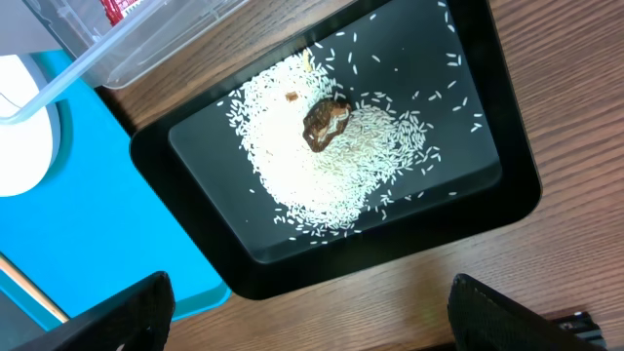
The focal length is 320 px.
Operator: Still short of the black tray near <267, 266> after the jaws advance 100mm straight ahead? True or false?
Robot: True.
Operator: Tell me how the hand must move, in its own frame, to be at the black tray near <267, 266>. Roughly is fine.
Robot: Left: 0.04m, down: 0.15m and forward: 0.19m.
